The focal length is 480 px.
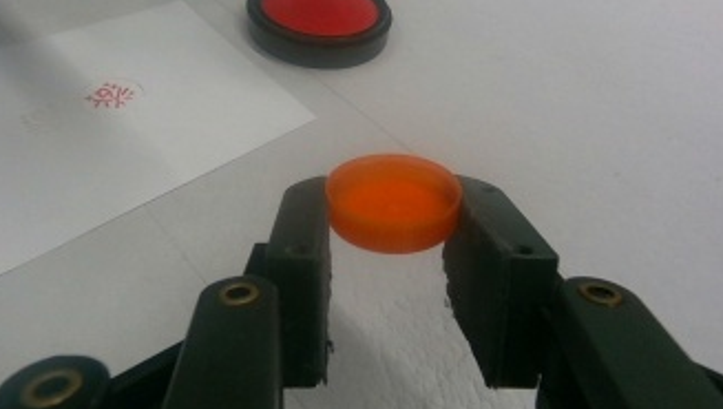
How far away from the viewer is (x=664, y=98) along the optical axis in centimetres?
23.6

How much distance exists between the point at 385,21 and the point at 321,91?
0.167 feet

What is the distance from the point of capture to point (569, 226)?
174mm

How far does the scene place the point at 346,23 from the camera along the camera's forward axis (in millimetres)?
217

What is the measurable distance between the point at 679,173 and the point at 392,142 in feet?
0.40

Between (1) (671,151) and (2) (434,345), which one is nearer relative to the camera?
(2) (434,345)

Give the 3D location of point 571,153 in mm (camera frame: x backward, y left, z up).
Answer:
(-201, -87, 21)

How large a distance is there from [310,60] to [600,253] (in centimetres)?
13.8

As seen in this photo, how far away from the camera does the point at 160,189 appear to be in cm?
15.9

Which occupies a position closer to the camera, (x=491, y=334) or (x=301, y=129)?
(x=491, y=334)

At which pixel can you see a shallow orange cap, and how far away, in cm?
(394, 202), 8.6 cm

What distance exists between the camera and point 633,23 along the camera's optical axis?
11.09 inches

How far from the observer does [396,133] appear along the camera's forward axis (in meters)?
0.19

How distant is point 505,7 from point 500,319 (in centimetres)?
25.0

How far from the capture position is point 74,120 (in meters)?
0.17

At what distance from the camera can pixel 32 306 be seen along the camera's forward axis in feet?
0.42

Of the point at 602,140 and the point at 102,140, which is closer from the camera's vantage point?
the point at 102,140

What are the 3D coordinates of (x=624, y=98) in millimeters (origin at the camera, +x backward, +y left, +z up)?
(-232, -126, 51)
